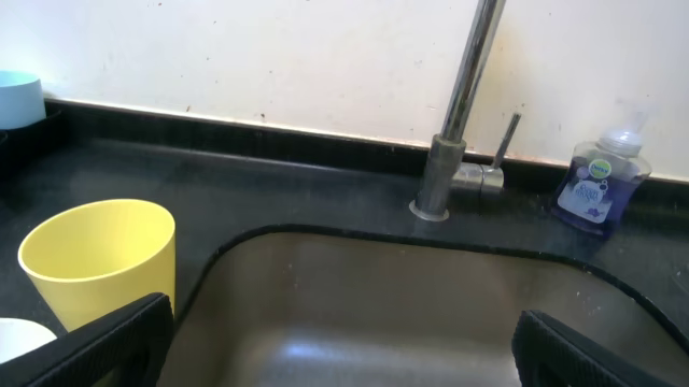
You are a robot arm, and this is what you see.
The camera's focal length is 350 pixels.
(1) Would moving the gripper 43 centimeters in its pointing direction leave it still before the tap at (461, 108)? (yes/no)
Solution: no
(2) Side offset from my fingertips to the tap at (461, 108) (cm)?
Solution: right: 11.2
